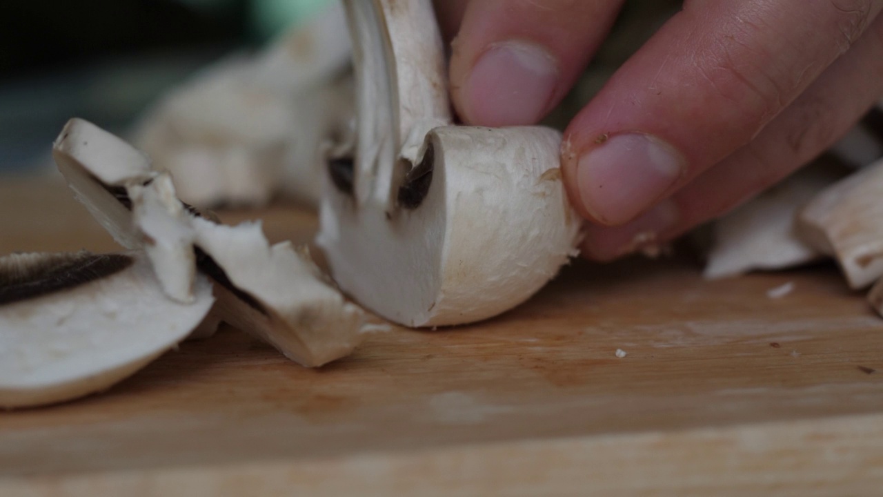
From where the picture was taken, the mushroom cap at (458, 231) is about 127 millimeters away.
From where the picture was taken, the point at (423, 45) is about 143 millimeters away.
From where the picture was taken, the point at (493, 212) is about 129 millimeters away.
From where the picture was taken, the point at (826, 125) is about 153 millimeters away.
